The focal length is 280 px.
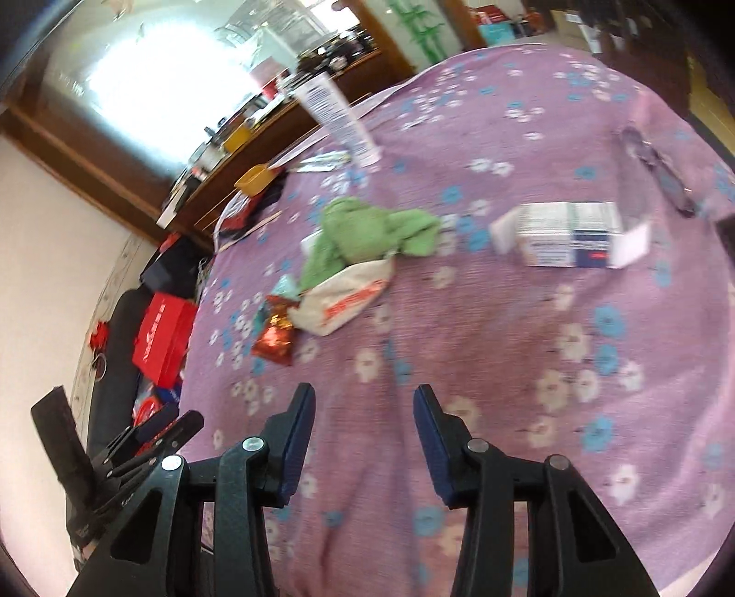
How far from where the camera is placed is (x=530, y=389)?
0.513ft

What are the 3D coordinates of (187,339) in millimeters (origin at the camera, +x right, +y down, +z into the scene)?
(-681, 85, 942)

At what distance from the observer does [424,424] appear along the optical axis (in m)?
0.10

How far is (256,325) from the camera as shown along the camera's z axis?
0.36 m

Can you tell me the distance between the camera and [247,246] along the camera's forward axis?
1.604 ft

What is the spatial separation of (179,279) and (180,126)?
2.500ft

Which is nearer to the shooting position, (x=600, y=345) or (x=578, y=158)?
(x=600, y=345)

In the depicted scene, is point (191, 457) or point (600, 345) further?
point (191, 457)

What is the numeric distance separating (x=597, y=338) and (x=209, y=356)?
48.6 cm

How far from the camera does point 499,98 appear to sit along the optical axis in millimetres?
291

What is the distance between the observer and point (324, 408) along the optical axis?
241 millimetres

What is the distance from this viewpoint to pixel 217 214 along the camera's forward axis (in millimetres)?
1051

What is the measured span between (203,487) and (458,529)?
0.16 m

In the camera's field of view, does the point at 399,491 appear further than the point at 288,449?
Yes

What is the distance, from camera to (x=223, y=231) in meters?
0.53

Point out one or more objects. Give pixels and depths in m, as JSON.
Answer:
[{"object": "red box", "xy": [163, 339], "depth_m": 0.898}, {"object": "tall white tube", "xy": [339, 120], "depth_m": 0.315}, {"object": "beige paper bag", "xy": [347, 294], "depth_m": 0.237}, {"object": "red foil wrapper", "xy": [274, 339], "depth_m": 0.277}, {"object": "green cloth", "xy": [367, 229], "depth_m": 0.238}]

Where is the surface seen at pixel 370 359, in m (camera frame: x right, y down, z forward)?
(0.006, 0.035, 0.237)

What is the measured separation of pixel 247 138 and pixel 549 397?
3.296 feet
